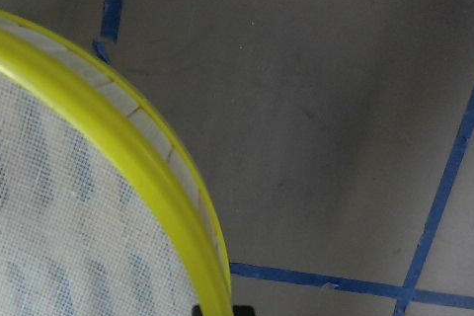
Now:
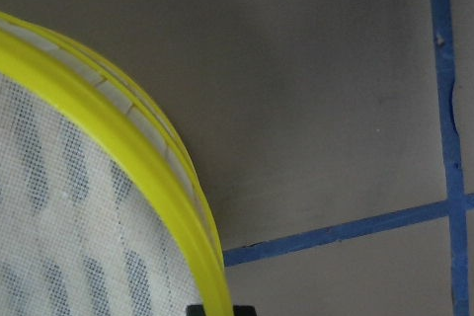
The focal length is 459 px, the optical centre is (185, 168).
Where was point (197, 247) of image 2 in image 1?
moved
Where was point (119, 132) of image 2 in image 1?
moved
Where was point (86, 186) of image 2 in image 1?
moved
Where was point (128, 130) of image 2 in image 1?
moved
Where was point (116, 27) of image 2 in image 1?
out of view
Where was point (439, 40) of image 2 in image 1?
hidden
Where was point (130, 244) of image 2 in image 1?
moved
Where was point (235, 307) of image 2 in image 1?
on the gripper
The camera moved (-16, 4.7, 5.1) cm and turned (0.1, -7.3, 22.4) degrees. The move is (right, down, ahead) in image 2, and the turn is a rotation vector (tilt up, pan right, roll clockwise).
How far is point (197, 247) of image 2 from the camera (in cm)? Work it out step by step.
Match in image 1: it moved, so can't triangulate
Depth ≈ 12.0 cm
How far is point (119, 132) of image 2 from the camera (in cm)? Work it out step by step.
Match in image 1: it moved, so can't triangulate
Depth ≈ 11.2 cm
